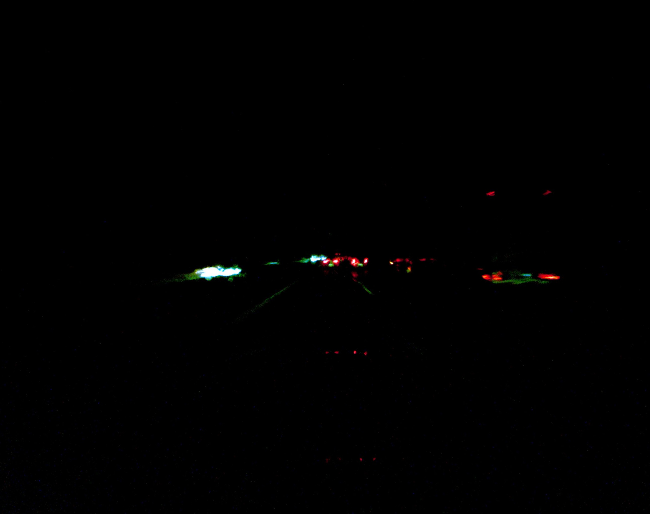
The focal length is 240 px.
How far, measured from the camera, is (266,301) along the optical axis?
8692 millimetres

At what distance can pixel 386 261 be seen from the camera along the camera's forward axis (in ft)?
179

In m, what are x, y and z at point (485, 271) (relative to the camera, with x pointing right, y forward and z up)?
(6.16, 9.57, -0.62)

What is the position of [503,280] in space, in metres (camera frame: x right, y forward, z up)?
(6.27, 8.74, -0.90)

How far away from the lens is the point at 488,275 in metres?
9.49

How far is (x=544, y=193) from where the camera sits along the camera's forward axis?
28.7 ft

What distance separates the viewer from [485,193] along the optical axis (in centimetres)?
974

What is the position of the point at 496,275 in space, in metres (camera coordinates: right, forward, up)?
(6.69, 9.71, -0.79)

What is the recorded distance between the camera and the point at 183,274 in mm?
8748

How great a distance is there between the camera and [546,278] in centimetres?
873

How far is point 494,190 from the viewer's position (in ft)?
30.3

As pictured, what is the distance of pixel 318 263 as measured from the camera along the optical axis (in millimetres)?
29844

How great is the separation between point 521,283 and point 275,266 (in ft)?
46.9

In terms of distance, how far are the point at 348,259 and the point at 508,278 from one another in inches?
1797
